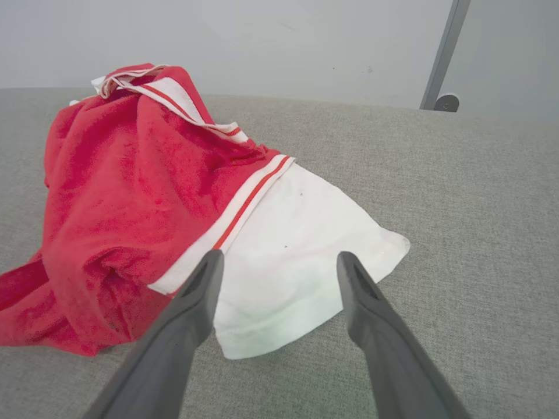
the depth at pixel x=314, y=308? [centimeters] ~16.8 centimeters
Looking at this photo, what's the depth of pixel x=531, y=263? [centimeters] ~18.7 centimeters
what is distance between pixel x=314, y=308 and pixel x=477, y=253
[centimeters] ~11.9 centimeters
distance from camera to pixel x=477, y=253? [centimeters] ~19.2 centimeters
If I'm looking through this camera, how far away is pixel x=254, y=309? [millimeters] ~166 millimeters
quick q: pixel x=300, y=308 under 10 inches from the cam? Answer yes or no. yes
